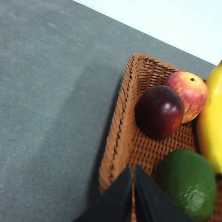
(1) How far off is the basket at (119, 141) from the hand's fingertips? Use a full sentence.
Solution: The distance separating the basket at (119, 141) from the fingertips is 9.8 centimetres.
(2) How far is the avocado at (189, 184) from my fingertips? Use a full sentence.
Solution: The avocado at (189, 184) is located 11.3 centimetres from the end effector's fingertips.
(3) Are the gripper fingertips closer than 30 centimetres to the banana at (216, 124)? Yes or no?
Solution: Yes.
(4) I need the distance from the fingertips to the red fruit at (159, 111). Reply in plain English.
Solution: Distance from the fingertips to the red fruit at (159, 111): 18.4 centimetres.
